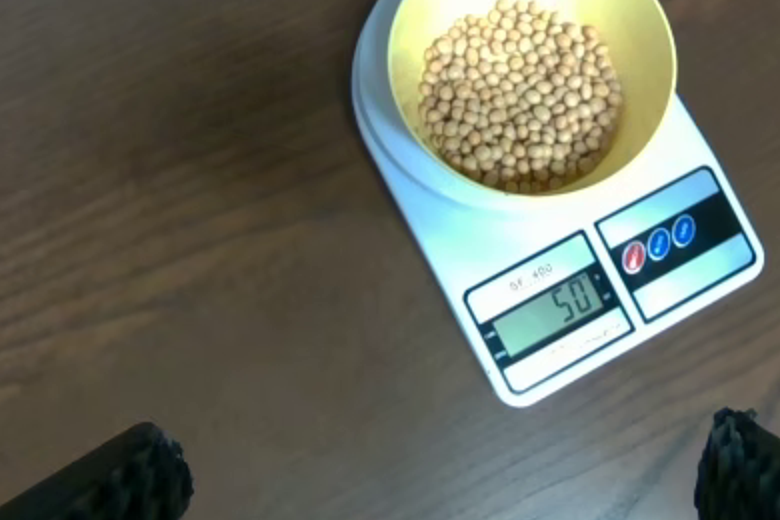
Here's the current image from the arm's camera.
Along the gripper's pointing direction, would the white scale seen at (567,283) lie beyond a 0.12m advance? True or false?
true
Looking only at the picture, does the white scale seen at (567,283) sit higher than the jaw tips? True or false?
true
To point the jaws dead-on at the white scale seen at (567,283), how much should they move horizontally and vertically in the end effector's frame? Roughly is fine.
right 0.06m and down 0.09m
